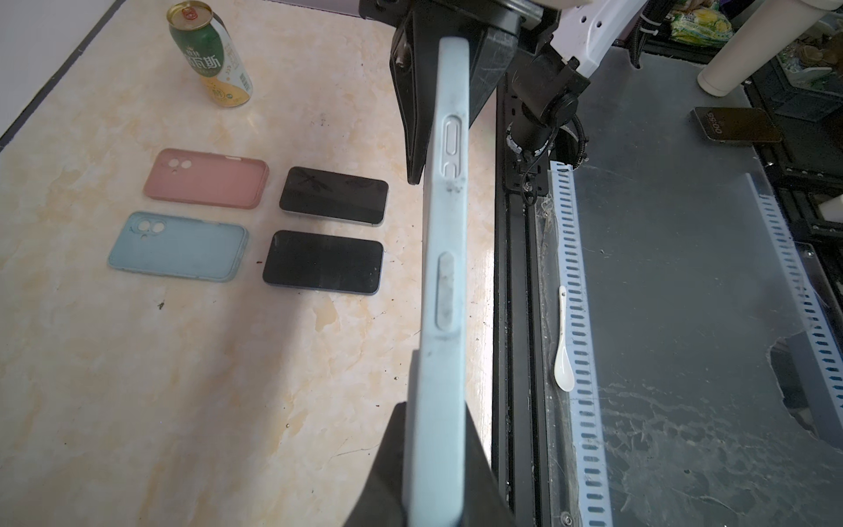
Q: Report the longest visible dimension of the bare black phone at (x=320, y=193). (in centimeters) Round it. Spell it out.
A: Fifteen centimetres.
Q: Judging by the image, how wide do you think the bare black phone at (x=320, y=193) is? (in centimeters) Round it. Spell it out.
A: Seven centimetres.
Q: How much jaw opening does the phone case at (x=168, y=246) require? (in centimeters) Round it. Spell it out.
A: Eight centimetres.
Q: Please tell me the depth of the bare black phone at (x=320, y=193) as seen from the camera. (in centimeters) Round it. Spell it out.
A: Forty-three centimetres.
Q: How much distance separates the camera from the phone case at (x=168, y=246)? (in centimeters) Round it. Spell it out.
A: Thirty-eight centimetres.
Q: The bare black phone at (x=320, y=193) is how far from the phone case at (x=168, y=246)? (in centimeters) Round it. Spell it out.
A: Twenty centimetres.
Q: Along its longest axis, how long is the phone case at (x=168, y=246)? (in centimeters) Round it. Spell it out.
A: Sixteen centimetres.
